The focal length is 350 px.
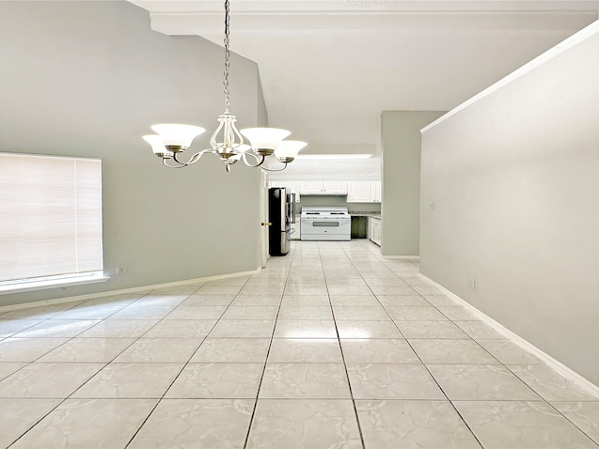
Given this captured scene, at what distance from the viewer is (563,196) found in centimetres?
217

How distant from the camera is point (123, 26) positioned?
386 cm

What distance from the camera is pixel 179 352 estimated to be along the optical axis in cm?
249

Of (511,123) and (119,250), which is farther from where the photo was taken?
(119,250)

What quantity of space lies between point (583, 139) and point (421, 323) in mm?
1819

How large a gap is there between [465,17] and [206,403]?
4.93 m

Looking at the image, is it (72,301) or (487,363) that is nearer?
(487,363)

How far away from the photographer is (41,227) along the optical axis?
350cm

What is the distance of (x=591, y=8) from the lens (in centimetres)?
417

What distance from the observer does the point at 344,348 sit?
8.37 feet

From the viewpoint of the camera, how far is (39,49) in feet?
11.1

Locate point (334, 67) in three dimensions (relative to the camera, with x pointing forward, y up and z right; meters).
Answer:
(5.24, 2.36, 0.52)

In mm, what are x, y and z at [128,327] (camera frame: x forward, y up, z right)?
(3000, -883, -1467)

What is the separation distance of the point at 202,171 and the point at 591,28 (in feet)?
12.9

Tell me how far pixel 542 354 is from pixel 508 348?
21 centimetres

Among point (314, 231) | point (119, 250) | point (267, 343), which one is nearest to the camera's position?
point (267, 343)

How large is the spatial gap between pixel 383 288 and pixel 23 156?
13.4ft

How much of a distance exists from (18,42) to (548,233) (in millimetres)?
4757

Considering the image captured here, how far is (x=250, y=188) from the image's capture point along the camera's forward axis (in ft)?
16.3

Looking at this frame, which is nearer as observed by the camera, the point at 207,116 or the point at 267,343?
the point at 267,343

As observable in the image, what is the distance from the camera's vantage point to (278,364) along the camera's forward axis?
2.30 m

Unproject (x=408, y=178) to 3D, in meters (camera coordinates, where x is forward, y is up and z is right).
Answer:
(6.45, 0.84, 2.02)

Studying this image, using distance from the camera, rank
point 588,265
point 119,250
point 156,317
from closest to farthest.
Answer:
point 588,265
point 156,317
point 119,250
